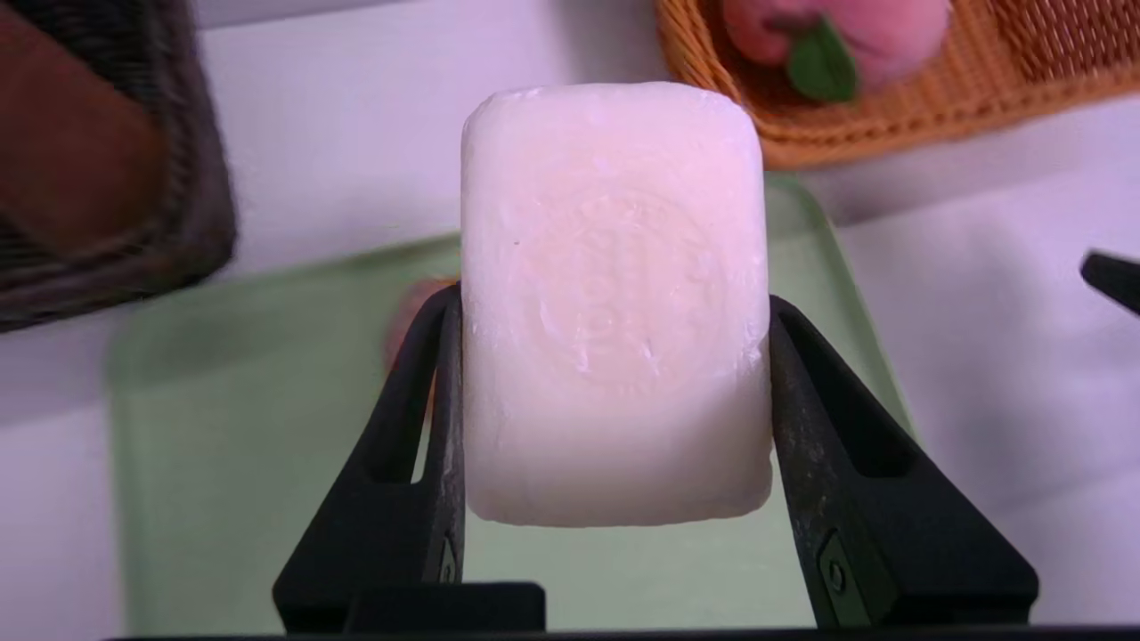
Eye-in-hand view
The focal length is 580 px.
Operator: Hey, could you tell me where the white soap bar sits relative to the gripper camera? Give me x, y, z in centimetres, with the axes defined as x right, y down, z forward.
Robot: [0.9, -1.0, 11.4]
